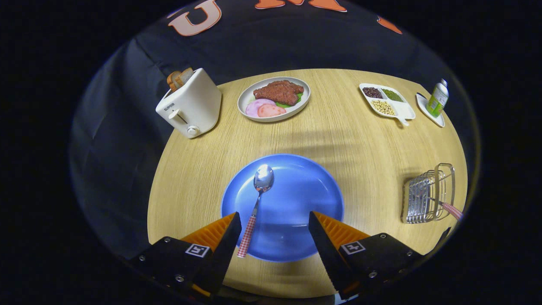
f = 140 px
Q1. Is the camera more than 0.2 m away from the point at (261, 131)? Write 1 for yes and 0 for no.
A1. 1

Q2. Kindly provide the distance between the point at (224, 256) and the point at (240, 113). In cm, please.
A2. Close to 38.8 cm.

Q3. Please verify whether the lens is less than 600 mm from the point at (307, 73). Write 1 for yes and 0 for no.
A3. 1

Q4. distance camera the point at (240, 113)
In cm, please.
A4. Roughly 38.9 cm.

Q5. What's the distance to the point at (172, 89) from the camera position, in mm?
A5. The depth is 287 mm.

